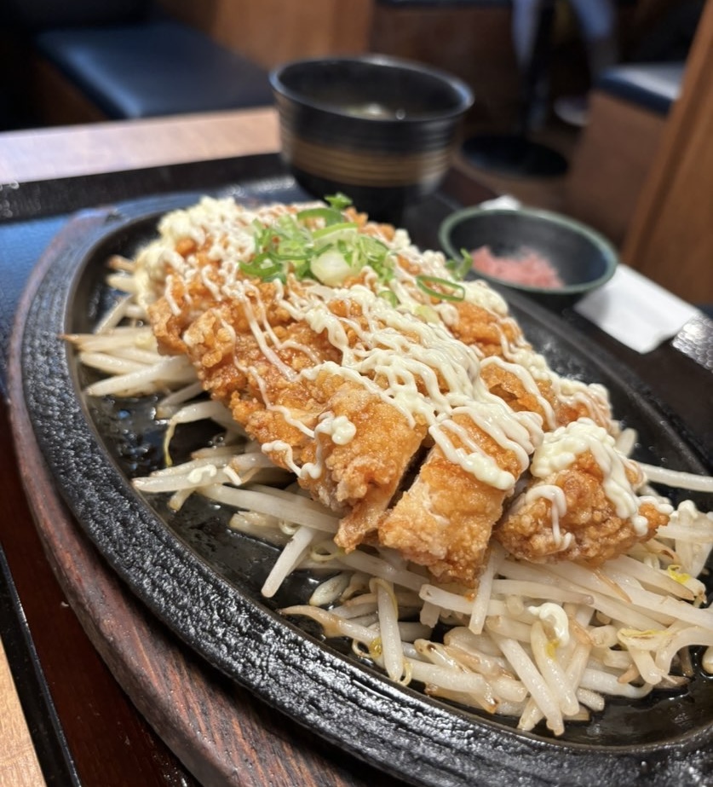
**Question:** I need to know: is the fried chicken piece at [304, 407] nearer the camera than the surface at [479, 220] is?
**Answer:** yep

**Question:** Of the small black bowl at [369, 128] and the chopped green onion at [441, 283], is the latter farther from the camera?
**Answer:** nope

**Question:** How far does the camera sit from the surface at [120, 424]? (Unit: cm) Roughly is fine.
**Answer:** about 42 cm

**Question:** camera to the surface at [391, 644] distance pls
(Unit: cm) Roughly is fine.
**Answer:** about 35 cm

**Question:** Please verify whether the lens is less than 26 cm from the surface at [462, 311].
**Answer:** nope

